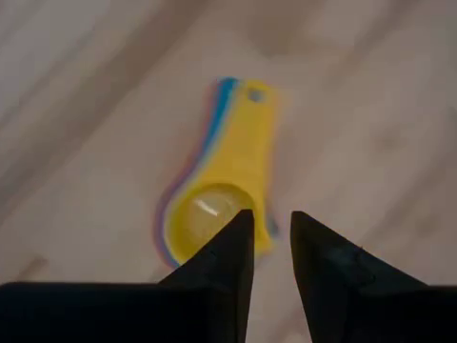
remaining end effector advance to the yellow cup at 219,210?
Estimated 9 cm.

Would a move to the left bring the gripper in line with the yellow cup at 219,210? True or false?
True

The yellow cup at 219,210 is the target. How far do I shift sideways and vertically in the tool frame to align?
Move 3 cm left and 4 cm down.

